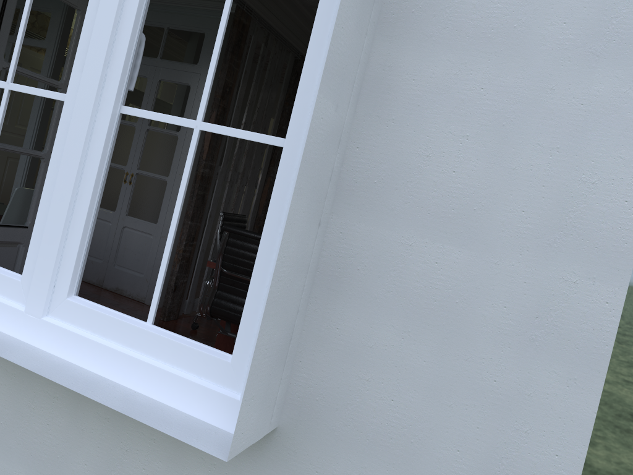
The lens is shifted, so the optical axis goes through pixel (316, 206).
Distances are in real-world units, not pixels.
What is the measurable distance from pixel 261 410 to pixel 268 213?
1.55 ft

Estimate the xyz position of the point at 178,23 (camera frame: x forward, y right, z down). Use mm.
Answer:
(5161, -1297, -1725)

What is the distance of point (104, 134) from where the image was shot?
1562mm

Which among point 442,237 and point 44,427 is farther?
point 44,427

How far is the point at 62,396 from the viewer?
5.54 ft

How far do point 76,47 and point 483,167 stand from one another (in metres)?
2.87

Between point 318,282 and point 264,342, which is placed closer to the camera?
point 264,342

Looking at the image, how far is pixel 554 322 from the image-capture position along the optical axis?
1.22 metres

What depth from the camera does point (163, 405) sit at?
4.56 feet

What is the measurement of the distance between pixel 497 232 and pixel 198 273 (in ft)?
13.4

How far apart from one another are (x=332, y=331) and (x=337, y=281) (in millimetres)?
127

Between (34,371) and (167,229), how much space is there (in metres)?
3.68

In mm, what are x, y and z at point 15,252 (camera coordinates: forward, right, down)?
(3256, -1793, 268)

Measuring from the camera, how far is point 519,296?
4.10ft

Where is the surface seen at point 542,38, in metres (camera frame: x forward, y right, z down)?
(1.28, 0.53, -0.39)

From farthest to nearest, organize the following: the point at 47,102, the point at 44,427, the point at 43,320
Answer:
the point at 47,102, the point at 44,427, the point at 43,320

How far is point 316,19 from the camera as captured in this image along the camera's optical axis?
1356 mm

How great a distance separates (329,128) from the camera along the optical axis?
4.23ft

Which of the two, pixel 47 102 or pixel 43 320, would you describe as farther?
pixel 47 102

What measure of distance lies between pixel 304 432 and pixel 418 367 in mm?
349

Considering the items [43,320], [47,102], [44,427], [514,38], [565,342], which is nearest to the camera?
[565,342]

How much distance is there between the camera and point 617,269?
1.19m

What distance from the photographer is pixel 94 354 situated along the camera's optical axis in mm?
1491
